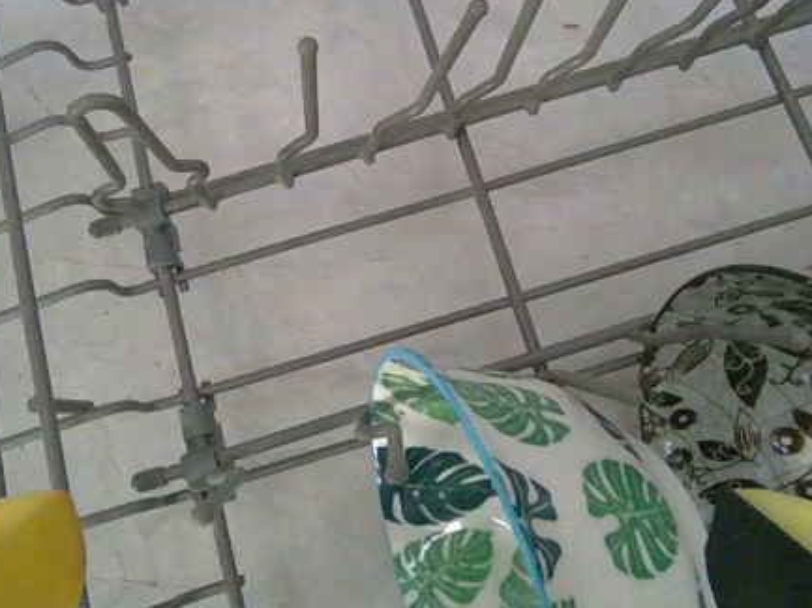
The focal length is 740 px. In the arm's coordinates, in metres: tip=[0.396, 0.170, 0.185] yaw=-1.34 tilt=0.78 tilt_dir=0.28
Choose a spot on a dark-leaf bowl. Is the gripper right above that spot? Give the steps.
Dark-leaf bowl: pixel (790, 400)
Where the gripper would land: (415, 511)
Offset right in the picture ≈ 0.114 m
Offset up in the picture ≈ 0.032 m
Picture right, in the arm's axes = (cos(yaw), sin(yaw)) = (cos(-1.34), sin(-1.34)) = (0.229, -0.973)
Picture up, in the arm's axes = (-sin(yaw), cos(yaw)) = (0.973, 0.229)
Move = offset right × picture right + offset up × picture up = 0.114 × (0.229, -0.973) + 0.032 × (0.973, 0.229) = (0.057, -0.104) m
New position = tip + move = (0.396, 0.170) + (0.057, -0.104) = (0.453, 0.066) m
Distance to move = √(0.057² + (-0.104)²) = 0.119 m
Lined up (within 0.02 m)? 0.119 ≥ 0.02, so no
